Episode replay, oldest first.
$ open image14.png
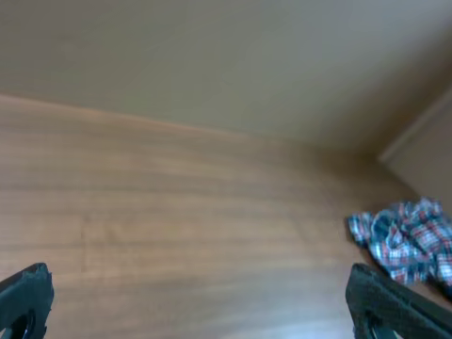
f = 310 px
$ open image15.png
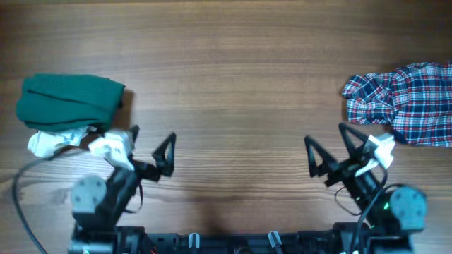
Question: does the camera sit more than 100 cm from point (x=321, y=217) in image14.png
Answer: No

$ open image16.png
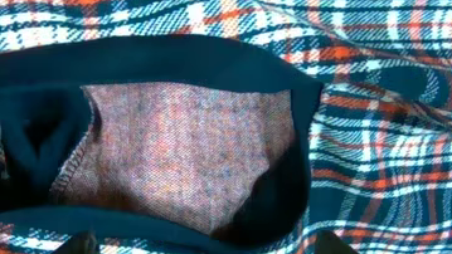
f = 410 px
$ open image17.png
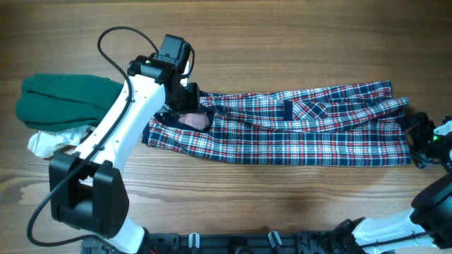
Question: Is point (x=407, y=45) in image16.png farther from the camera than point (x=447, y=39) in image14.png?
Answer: No

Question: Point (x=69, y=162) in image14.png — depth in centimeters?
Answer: 45.5

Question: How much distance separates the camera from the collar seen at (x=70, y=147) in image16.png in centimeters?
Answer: 17.5

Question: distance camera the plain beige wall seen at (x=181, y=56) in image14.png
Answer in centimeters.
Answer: 59.0

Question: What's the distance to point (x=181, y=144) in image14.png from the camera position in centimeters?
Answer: 62.8

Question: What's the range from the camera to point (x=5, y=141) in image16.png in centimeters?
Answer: 16.6

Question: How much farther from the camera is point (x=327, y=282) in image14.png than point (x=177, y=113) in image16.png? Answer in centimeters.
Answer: 31.1

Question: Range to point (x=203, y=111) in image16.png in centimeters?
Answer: 18.4

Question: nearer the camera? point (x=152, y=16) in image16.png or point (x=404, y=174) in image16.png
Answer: point (x=152, y=16) in image16.png

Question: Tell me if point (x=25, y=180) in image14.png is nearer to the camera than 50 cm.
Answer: Yes

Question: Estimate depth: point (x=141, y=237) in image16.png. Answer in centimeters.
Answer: 16.0

